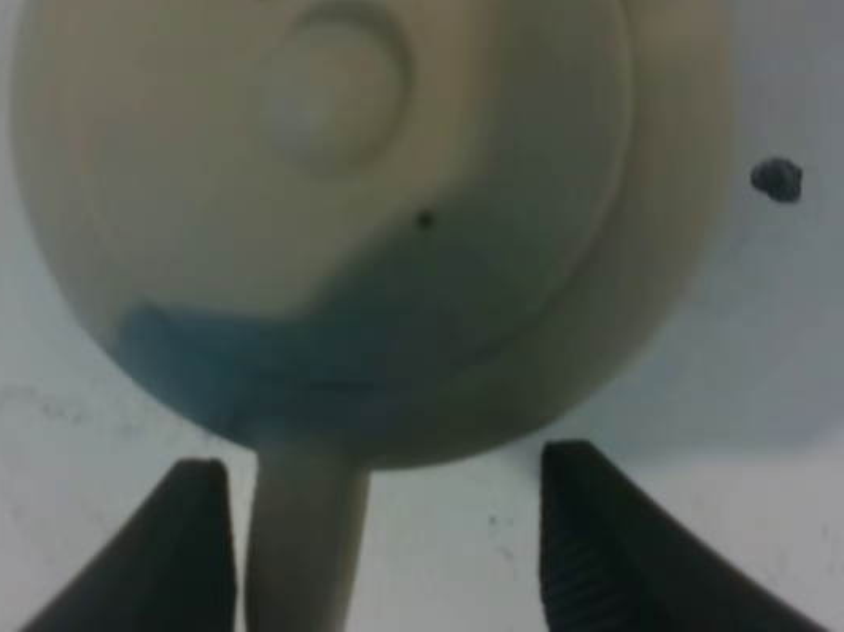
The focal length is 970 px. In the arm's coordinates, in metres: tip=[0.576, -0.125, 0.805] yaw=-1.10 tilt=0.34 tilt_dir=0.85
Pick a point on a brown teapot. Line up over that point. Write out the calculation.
Brown teapot: pixel (337, 142)
Where the gripper would land: (380, 397)
Offset right in the image ≈ -0.007 m
Offset up in the image ≈ 0.045 m
Image right, in the arm's axes = (cos(yaw), sin(yaw)) = (cos(-1.10), sin(-1.10)) = (0.454, -0.891)
Image up, in the arm's axes = (-sin(yaw), cos(yaw)) = (0.891, 0.454)
Move = offset right × image right + offset up × image up = -0.007 × (0.454, -0.891) + 0.045 × (0.891, 0.454) = (0.037, 0.027) m
New position = tip + move = (0.576, -0.125) + (0.037, 0.027) = (0.613, -0.098) m
Distance to move = √(0.037² + 0.027²) = 0.046 m
Lined up before moving (within 0.02 m)? 0.046 ≥ 0.02, so no
